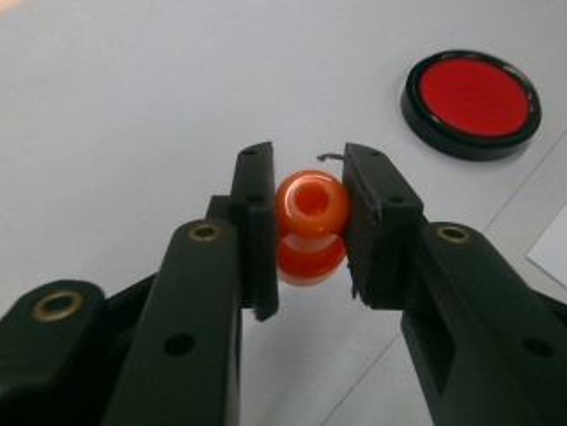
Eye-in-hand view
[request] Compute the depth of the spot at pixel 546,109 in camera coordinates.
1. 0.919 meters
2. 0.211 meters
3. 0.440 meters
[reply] 2.
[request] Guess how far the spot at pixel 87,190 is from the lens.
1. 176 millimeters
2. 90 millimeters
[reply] 1.
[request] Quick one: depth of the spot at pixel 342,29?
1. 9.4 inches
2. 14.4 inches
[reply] 1.
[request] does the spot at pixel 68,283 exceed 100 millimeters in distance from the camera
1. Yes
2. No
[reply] 2.
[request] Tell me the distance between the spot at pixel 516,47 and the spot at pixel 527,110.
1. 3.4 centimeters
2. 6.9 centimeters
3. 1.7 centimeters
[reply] 2.
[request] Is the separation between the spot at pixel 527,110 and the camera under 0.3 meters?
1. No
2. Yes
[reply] 2.
